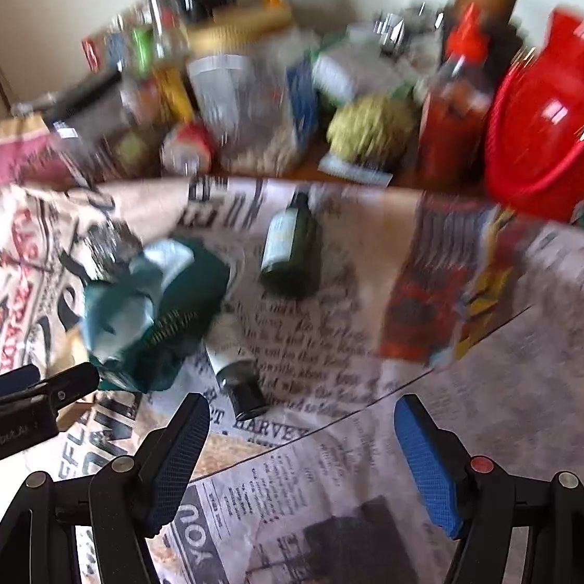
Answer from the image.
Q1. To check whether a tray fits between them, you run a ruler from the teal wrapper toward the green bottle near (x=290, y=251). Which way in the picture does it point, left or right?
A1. Right

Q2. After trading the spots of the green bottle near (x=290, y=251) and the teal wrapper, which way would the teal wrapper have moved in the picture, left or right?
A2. Right

